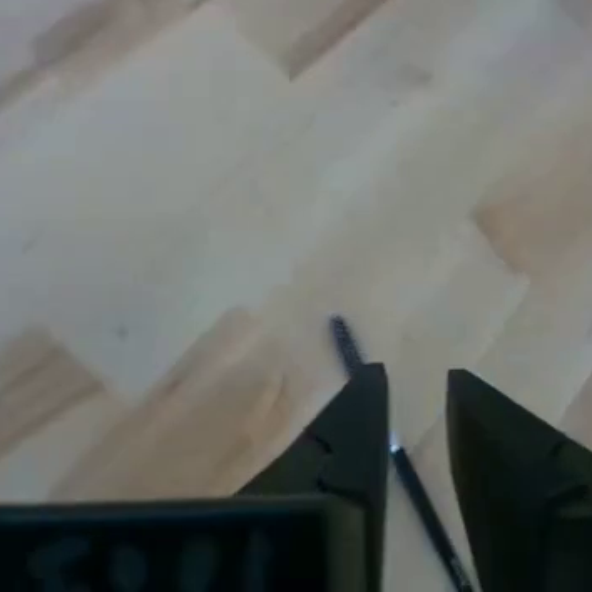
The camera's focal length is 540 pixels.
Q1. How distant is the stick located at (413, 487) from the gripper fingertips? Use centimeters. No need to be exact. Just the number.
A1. 10

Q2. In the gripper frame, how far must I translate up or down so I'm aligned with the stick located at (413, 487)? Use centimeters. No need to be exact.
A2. 8 down

